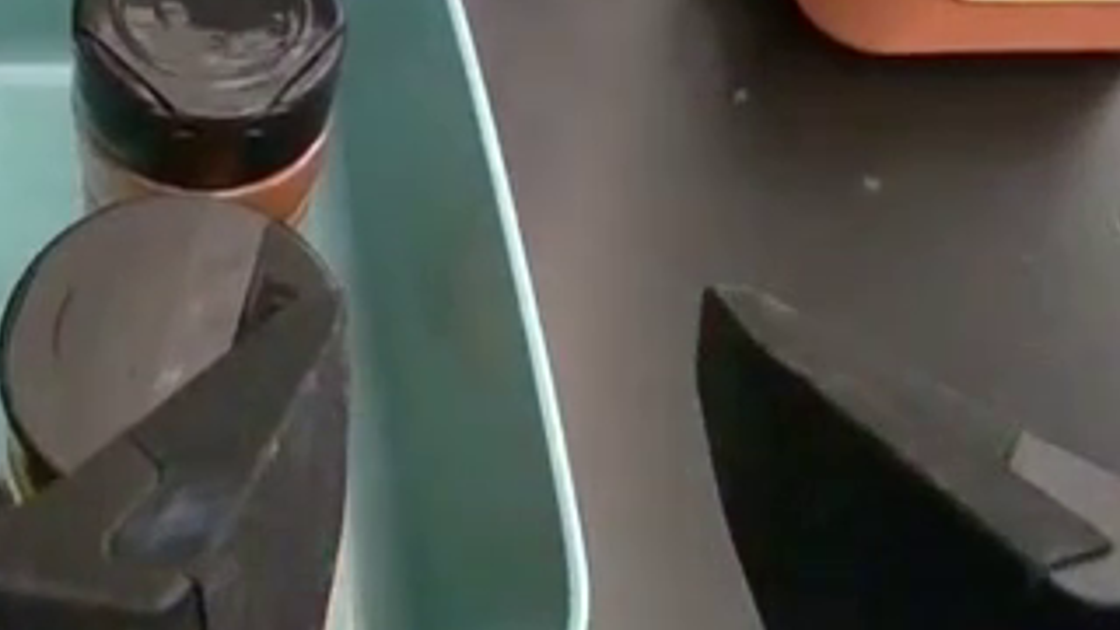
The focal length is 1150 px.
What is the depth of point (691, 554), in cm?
25.6
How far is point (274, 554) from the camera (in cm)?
7.6
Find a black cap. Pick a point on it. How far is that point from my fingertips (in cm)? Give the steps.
Where the fingertips would meet: at (514, 353), depth ≈ 10.9 cm
Black cap: at (208, 19), depth ≈ 18.0 cm
Ahead = object depth - fingertip depth = 18.0 - 10.9 = 7.1 cm
Right of the fingertips ≈ -4.1 cm
Down from the fingertips ≈ -4.0 cm
Straight-line distance = √(ahead² + right² + down²) = √(7.1² + (-4.1)² + (-4.0)²) = 9.1 cm
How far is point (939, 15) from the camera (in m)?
0.325
